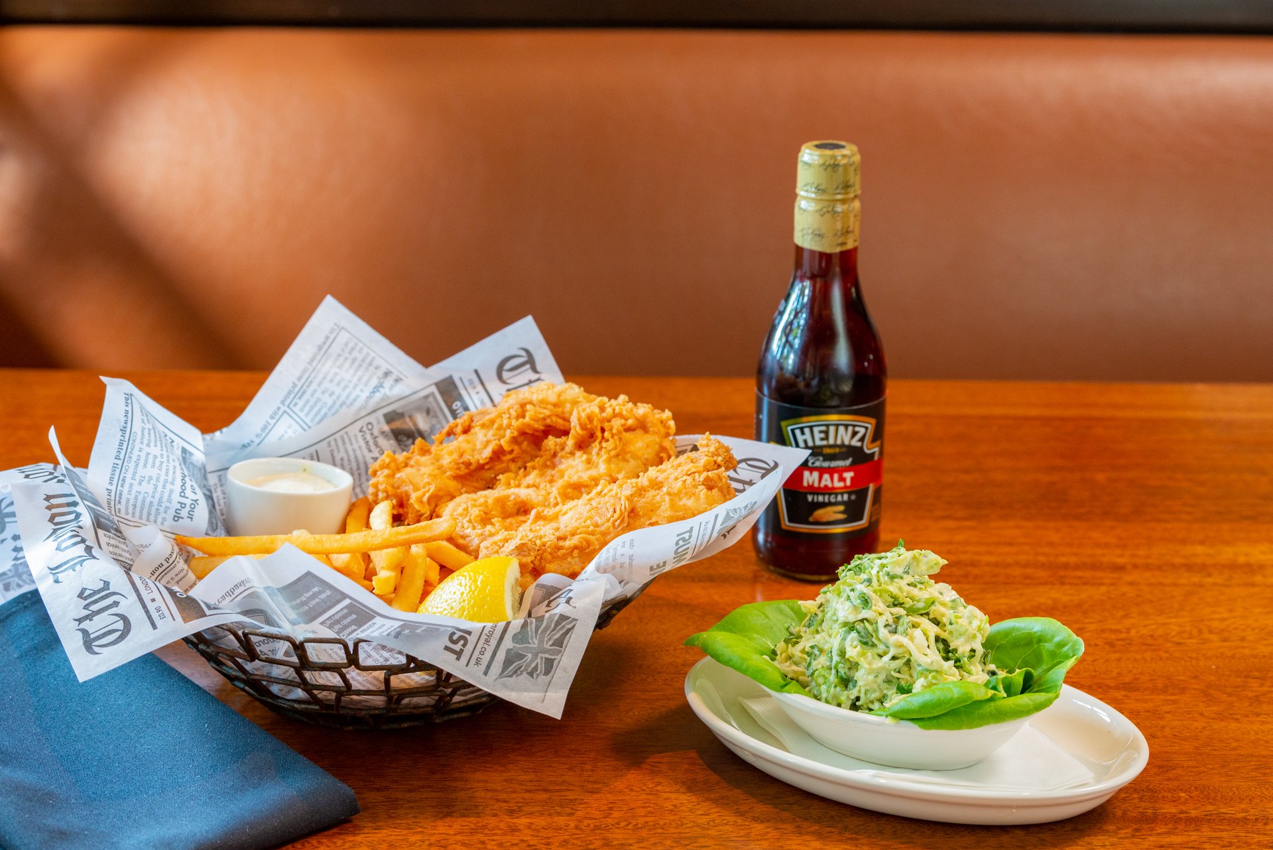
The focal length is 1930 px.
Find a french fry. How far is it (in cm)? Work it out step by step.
Position in the image: (325, 541)
Endpoints: (177, 541), (455, 531)
Size in the image = √((455 − 177)² + (541 − 531)²) = 278 px
Actual size ≈ 13.5 cm
Distance = focal length × actual size ÷ size in the image = 1930 × 13.5 ÷ 278 = 93.7 cm
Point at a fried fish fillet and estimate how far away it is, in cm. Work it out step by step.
Position in the image: (524, 455)
Endpoints: (370, 490), (671, 422)
Size in the image = √((671 − 370)² + (490 − 422)²) = 309 px
Actual size ≈ 16.9 cm
Distance = focal length × actual size ÷ size in the image = 1930 × 16.9 ÷ 309 = 105.6 cm
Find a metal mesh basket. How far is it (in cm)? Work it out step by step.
Position in the image: (345, 676)
Endpoints: (189, 642), (605, 626)
Size in the image = √((605 − 189)² + (642 − 626)²) = 416 px
Actual size ≈ 18.5 cm
Distance = focal length × actual size ÷ size in the image = 1930 × 18.5 ÷ 416 = 85.8 cm
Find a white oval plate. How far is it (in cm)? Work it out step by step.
Position in the image: (929, 799)
Endpoints: (700, 719), (1136, 776)
Size in the image = √((1136 − 700)² + (776 − 719)²) = 440 px
Actual size ≈ 19.1 cm
Distance = focal length × actual size ÷ size in the image = 1930 × 19.1 ÷ 440 = 83.8 cm
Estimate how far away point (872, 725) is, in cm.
82.0
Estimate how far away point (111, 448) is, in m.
0.983
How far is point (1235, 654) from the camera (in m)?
0.983
